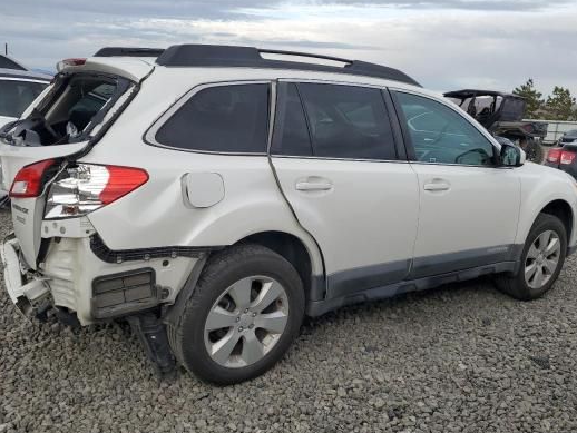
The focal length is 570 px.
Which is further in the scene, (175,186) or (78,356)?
(78,356)

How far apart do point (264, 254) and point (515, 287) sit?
2444 mm

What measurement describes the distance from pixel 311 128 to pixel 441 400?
1643 mm

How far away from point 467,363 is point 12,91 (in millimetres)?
5583

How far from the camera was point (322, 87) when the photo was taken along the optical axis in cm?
333

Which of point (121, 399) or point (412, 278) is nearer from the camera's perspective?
point (121, 399)

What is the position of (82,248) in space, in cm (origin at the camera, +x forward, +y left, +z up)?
(256, 93, -15)

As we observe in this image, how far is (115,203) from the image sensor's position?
8.31ft

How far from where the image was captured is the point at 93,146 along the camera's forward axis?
2.58 metres

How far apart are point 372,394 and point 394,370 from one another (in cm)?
32

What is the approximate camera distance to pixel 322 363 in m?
3.38

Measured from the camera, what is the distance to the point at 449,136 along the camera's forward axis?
395cm

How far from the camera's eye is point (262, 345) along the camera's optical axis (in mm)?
3108

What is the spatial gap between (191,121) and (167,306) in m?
0.92

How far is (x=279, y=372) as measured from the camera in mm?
3261

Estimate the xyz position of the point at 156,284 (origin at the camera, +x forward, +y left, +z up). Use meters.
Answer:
(2.71, 0.63, -0.32)

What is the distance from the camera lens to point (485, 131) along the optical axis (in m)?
4.12

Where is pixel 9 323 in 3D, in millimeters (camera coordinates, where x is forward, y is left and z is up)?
(3639, 1791, -686)

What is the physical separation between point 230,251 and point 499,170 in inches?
88.4

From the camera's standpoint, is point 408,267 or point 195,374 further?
point 408,267

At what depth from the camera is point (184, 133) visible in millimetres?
2779
